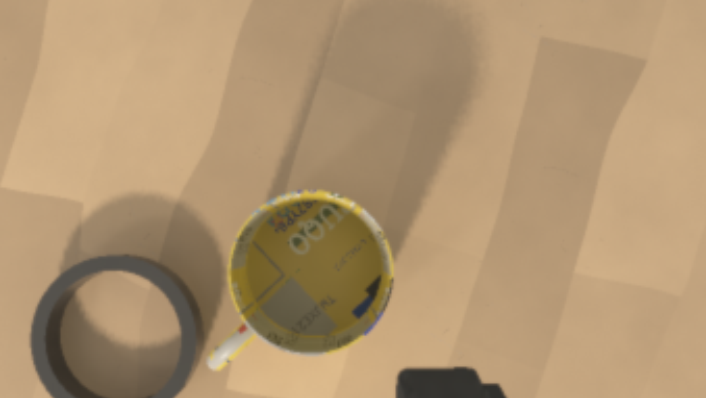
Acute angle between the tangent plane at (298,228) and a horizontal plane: 0°
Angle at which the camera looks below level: 87°
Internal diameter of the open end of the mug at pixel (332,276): 77 mm
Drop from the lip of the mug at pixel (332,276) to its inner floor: 70 mm
